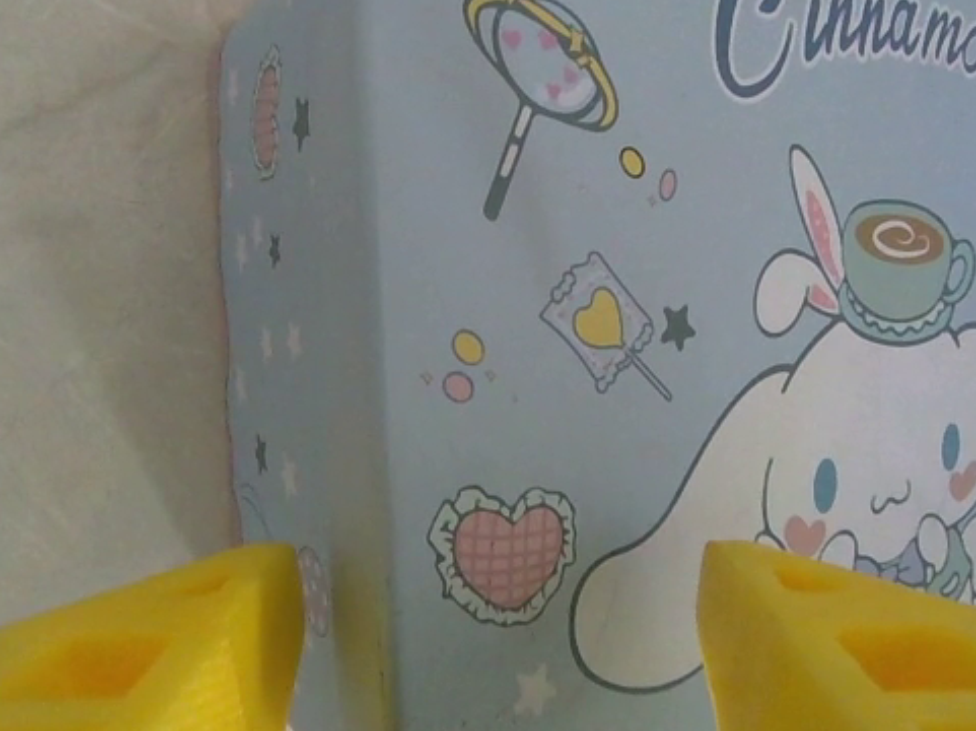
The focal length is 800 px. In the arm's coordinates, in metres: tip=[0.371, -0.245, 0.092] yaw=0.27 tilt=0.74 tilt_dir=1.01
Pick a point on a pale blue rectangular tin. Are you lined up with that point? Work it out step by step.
Pale blue rectangular tin: at (526, 403)
Going straight down, the gripper lands at: (500, 584)
Offset right in the image ≈ 0.001 m
Offset up in the image ≈ 0.022 m
Image right, in the arm's axes = (cos(yaw), sin(yaw)) = (cos(0.27), sin(0.27)) = (0.964, 0.267)
Image up, in the arm's axes = (-sin(yaw), cos(yaw)) = (-0.267, 0.964)
Move = offset right × image right + offset up × image up = 0.001 × (0.964, 0.267) + 0.022 × (-0.267, 0.964) = (-0.005, 0.021) m
Target = tip + move = (0.371, -0.245) + (-0.005, 0.021) = (0.366, -0.224) m
Distance to move = √((-0.005)² + 0.021²) = 0.022 m
Lined up (within 0.02 m)? 0.022 ≥ 0.02, so no
